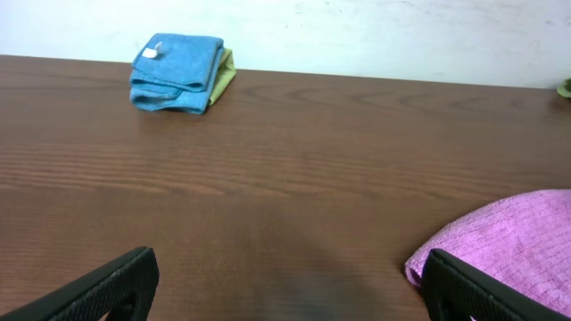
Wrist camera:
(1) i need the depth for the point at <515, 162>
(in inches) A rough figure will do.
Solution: 16 inches
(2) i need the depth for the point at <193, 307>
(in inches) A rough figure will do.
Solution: 9 inches
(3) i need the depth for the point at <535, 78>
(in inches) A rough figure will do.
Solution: 25 inches
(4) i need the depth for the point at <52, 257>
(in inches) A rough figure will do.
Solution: 10 inches
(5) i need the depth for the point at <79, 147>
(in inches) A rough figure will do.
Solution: 15 inches
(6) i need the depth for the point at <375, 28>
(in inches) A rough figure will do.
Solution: 23 inches
